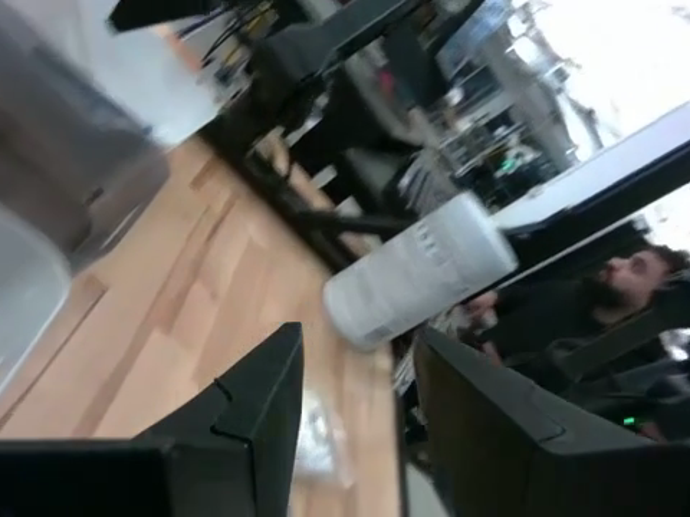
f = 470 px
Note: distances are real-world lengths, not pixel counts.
- range the spot at 467,158 to the spot at 151,178: 4432 mm
- distance from camera to the spot at 620,94: 4112 mm
- camera depth of the spot at 555,240: 596 mm
- the spot at 597,56 z distance from camera: 4130 mm
